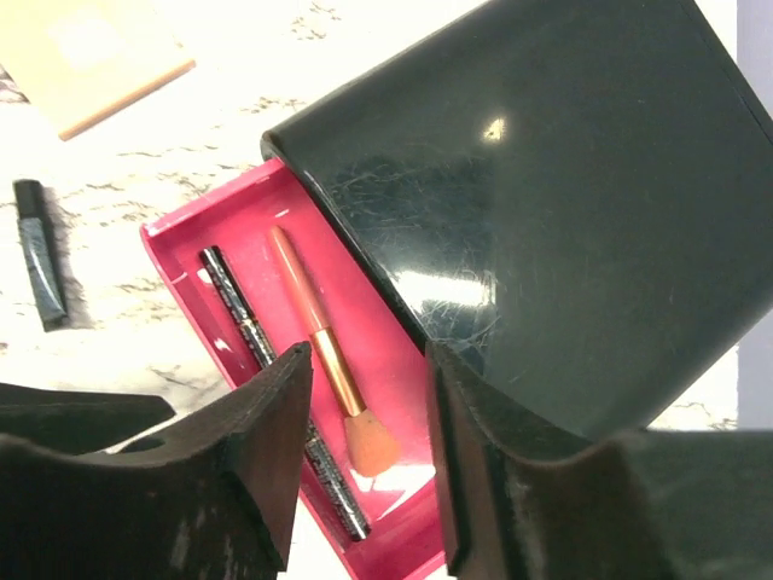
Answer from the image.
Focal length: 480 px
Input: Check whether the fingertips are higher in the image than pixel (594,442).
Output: Yes.
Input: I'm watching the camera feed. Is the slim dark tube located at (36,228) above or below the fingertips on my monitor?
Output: The slim dark tube located at (36,228) appears above the fingertips in the photo.
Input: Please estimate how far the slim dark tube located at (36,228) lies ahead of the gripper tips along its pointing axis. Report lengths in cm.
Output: 14.3 centimeters in the pointing direction.
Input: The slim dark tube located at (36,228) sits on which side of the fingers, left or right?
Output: The slim dark tube located at (36,228)? left.
